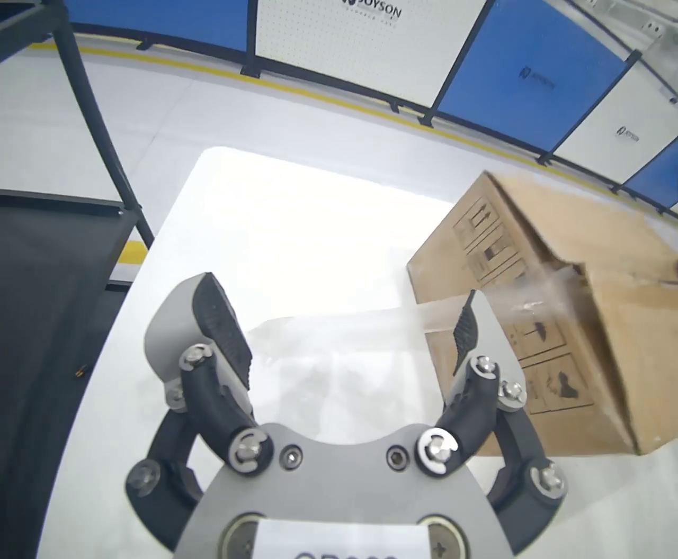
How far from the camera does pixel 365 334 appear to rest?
29.2 centimetres

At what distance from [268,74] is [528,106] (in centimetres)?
225.6

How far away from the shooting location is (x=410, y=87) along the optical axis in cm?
201.2

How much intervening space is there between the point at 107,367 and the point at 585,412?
0.359 metres

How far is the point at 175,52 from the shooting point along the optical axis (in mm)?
1698

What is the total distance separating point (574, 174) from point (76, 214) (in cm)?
413.0

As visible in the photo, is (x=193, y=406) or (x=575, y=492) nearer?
(x=193, y=406)

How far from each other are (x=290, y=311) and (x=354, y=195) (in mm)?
235

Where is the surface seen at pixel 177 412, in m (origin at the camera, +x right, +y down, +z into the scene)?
(-0.047, 0.037, 0.069)

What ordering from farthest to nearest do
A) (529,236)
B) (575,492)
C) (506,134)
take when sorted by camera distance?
(506,134), (575,492), (529,236)

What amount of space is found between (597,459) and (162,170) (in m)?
1.630

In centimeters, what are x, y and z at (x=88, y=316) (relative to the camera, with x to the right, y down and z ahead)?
(-43.1, 6.0, 39.9)

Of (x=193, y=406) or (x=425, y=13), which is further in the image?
(x=425, y=13)

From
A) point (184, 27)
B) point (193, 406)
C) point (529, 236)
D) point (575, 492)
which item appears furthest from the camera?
point (184, 27)

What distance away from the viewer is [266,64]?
70.46 inches

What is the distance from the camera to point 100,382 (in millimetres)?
199

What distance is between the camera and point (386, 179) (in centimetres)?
160.1

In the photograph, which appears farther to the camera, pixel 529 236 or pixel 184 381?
pixel 529 236

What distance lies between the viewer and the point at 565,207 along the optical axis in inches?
9.09

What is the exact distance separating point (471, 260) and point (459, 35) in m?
2.388

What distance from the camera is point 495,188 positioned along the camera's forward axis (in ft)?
0.739

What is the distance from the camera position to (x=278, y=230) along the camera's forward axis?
340 mm

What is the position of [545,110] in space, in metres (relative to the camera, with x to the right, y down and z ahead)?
(1.832, -1.557, 2.160)
